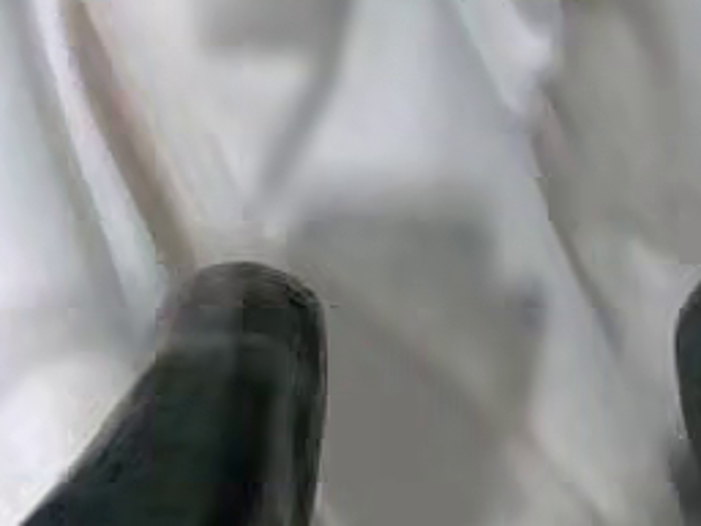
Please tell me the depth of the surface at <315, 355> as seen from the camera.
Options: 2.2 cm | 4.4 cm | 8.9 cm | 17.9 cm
8.9 cm
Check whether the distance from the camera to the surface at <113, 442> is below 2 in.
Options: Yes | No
No
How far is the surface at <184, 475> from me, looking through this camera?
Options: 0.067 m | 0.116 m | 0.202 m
0.067 m
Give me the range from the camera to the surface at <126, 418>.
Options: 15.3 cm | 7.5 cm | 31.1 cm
7.5 cm
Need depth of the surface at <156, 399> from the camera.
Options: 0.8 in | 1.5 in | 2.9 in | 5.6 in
2.9 in
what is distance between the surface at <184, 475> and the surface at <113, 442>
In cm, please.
0.8 cm
